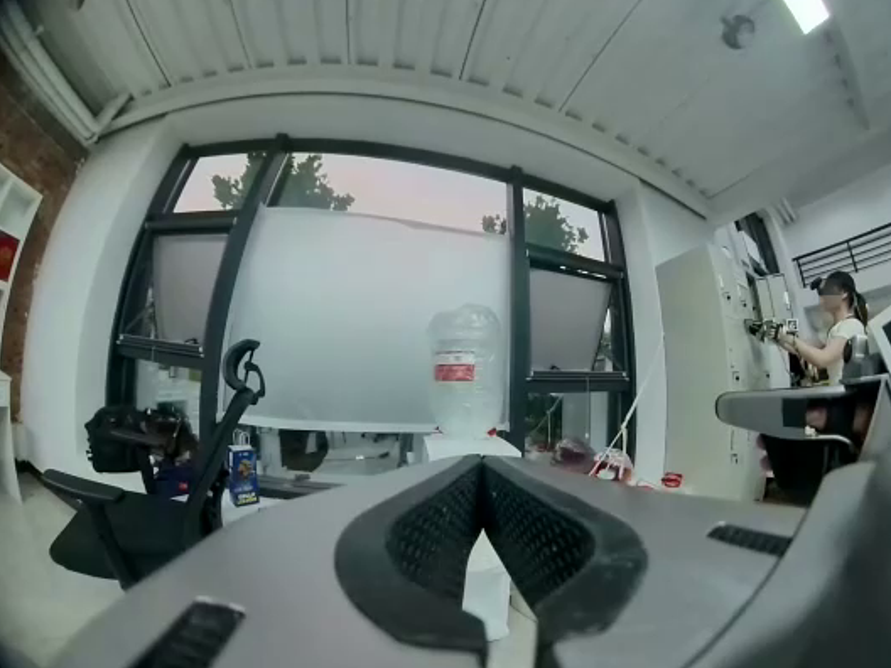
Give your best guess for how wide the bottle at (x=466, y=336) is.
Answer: 9.3 in
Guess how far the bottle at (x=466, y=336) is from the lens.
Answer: 32.5 in
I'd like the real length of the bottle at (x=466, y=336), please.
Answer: 17.3 in
